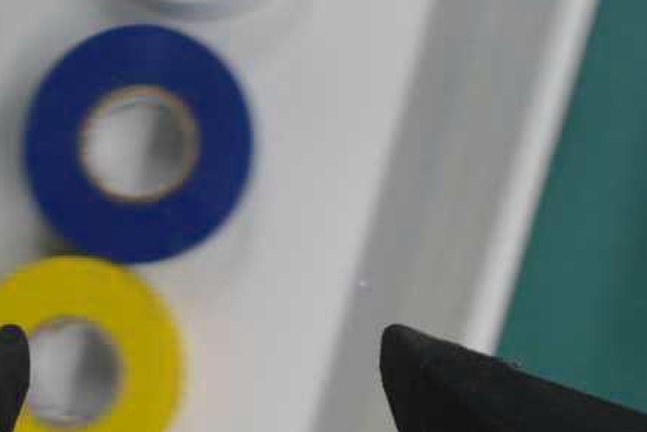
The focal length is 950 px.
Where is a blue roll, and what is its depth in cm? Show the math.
Location: (144, 57)
Edges: (138, 25), (138, 262)
Apparent size = 262 - 25 = 237 px
True size: about 7.6 cm
Distance = focal length * true size / apparent size = 950 * 7.6 / 237 = 30.5 cm
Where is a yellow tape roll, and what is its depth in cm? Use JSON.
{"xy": [55, 290], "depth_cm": 30.5}
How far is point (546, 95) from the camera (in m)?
0.28
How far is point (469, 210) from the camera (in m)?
0.29
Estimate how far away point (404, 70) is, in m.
0.32
